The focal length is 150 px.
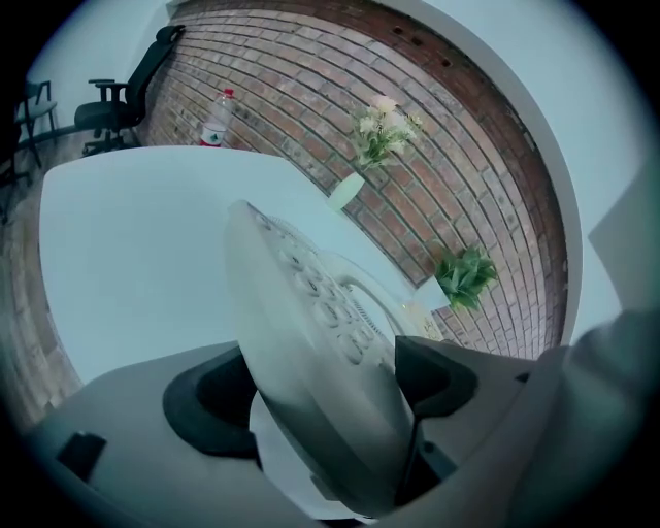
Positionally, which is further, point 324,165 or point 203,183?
point 324,165

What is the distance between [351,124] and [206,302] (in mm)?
555

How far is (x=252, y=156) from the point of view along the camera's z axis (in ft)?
1.062

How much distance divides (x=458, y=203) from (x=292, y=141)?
578mm

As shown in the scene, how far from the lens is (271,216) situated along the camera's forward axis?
0.793 ft

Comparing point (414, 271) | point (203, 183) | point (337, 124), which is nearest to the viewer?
point (203, 183)

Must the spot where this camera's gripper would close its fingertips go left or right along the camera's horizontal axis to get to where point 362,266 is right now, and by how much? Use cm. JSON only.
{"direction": "right", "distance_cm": 6.7}

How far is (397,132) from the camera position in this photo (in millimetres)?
259

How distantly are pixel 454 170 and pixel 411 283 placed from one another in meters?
0.410

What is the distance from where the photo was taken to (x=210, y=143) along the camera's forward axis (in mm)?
397

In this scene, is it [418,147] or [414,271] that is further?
[414,271]

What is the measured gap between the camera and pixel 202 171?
18.6 cm

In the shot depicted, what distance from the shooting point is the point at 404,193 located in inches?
16.98

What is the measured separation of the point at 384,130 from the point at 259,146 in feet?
1.510

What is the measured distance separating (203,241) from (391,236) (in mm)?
502

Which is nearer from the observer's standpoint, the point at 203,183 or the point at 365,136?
the point at 203,183

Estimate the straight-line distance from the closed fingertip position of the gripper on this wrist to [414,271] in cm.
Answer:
51.7

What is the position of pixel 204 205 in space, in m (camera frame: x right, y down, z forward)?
(-0.159, -0.073, 0.161)

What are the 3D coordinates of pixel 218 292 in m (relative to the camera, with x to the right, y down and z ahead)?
(-0.102, 0.027, 0.123)

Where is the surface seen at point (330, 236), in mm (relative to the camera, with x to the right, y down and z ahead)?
(1, -57, 338)

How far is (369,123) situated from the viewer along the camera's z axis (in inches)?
10.95

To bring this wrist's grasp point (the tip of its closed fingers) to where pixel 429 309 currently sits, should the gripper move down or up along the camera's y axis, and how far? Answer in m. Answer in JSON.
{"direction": "down", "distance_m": 0.097}

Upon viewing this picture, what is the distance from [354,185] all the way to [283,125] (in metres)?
0.351

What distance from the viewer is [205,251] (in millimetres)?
135

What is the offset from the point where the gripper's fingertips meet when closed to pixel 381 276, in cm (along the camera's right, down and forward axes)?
(12.5, -1.6, 28.7)

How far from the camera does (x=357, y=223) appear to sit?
20.30 inches

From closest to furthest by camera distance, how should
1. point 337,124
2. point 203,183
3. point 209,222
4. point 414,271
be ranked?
point 209,222
point 203,183
point 337,124
point 414,271
